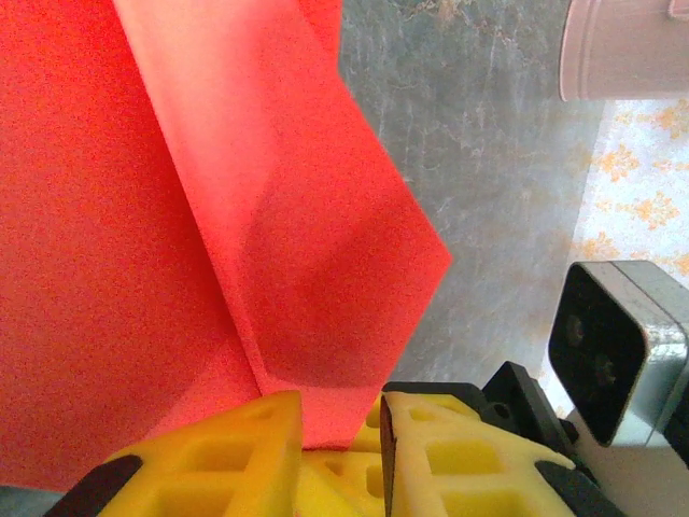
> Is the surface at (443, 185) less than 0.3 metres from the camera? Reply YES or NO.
YES
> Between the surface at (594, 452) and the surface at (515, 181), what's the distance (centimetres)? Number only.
20.7
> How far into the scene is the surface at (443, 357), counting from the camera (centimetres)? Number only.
25.3
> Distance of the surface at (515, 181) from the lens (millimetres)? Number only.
306
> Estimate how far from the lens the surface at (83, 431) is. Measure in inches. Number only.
3.2
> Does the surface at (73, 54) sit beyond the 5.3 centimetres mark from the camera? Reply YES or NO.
YES
